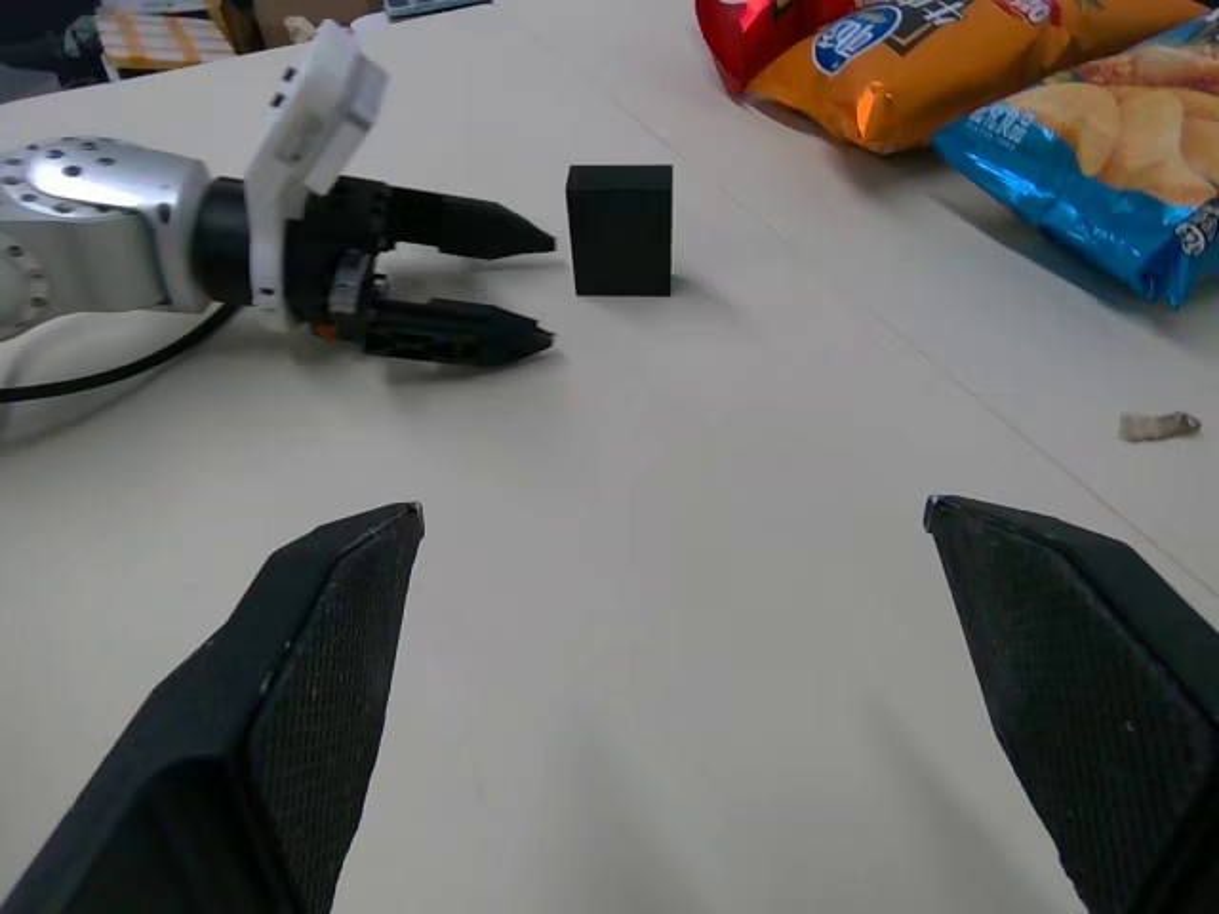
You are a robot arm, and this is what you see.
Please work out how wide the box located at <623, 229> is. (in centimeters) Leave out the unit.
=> 4.3
